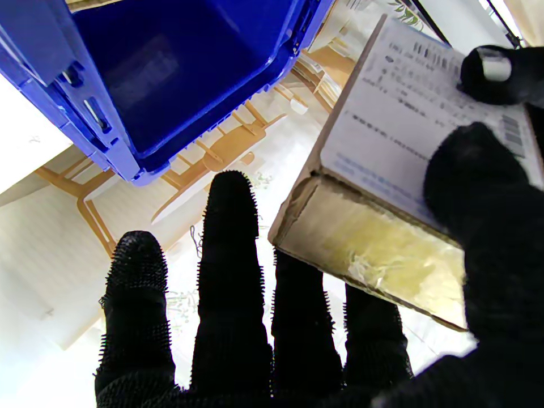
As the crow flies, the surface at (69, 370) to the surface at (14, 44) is 0.544 m.
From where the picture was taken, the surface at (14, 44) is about 0.092 m away.
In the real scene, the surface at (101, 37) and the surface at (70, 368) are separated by 0.469 m, point to point.
